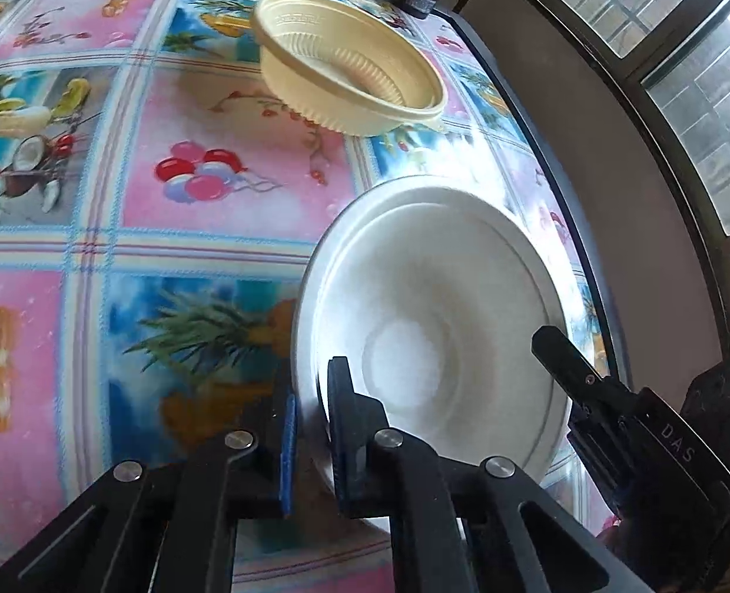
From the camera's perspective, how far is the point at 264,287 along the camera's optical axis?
0.519 ft

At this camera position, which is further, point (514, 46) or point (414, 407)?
point (514, 46)

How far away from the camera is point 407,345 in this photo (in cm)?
16.7

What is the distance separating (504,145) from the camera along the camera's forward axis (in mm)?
324

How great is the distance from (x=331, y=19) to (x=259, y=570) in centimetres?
34.7

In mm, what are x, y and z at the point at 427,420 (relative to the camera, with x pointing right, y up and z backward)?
(31, -59, -166)

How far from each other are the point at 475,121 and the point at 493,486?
1.099ft

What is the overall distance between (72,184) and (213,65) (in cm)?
12.8

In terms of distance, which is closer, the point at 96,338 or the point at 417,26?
the point at 96,338

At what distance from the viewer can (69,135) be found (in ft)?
0.420

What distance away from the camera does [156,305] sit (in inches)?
5.15

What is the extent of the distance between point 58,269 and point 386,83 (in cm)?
26.0

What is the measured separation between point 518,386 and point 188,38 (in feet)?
1.002

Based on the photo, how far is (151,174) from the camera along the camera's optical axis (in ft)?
0.480

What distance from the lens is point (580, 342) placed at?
0.272 meters

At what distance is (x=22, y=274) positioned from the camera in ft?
0.334

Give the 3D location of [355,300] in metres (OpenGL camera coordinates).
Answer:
(-0.004, -0.001, -0.142)

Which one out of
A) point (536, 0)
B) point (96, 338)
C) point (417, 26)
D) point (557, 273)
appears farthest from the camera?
point (536, 0)

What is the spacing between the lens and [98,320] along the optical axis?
0.381 feet

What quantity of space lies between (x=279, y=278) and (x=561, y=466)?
22.8 cm

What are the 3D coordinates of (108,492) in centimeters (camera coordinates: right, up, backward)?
(-5.1, -4.3, -5.4)

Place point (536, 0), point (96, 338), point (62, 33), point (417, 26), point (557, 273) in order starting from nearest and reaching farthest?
1. point (96, 338)
2. point (62, 33)
3. point (557, 273)
4. point (417, 26)
5. point (536, 0)

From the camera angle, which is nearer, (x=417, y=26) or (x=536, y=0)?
(x=417, y=26)
